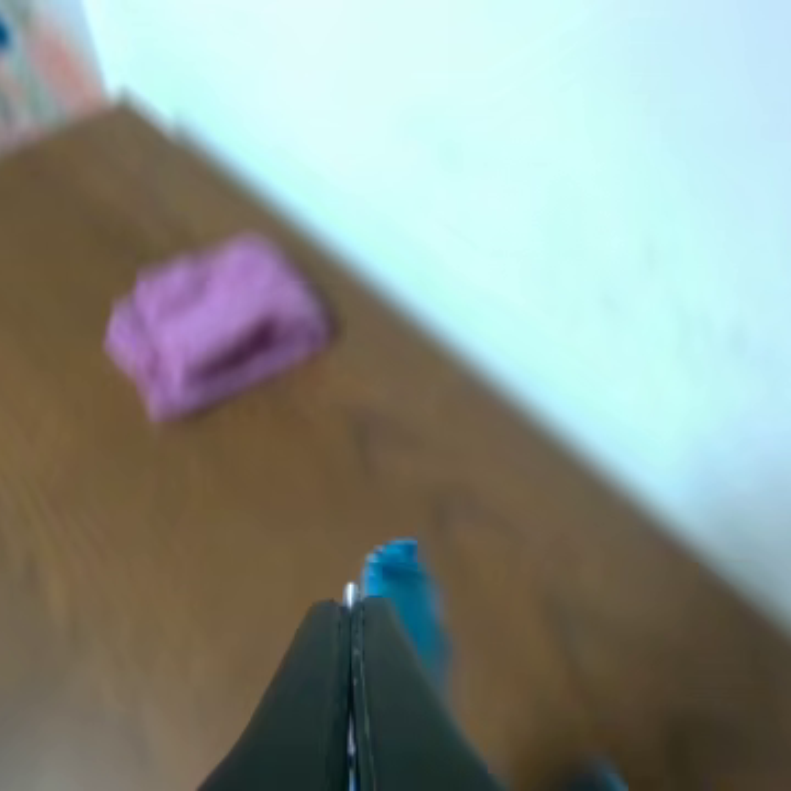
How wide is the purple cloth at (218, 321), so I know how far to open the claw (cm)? 15.9
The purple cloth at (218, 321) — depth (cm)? 55.6
